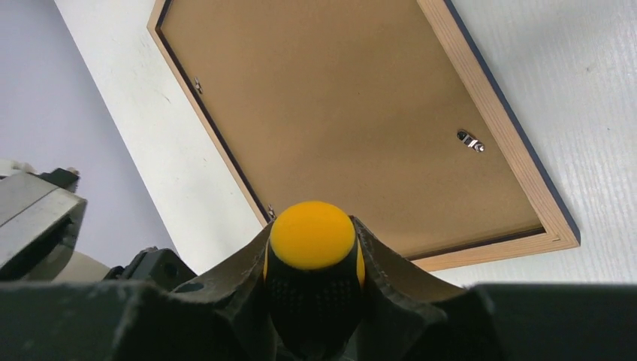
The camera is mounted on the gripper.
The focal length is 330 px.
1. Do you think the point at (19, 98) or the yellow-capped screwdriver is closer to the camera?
yellow-capped screwdriver
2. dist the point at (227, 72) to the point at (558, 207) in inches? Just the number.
14.5
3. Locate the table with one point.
(587, 90)
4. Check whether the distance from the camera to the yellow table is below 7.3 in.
Yellow table not visible
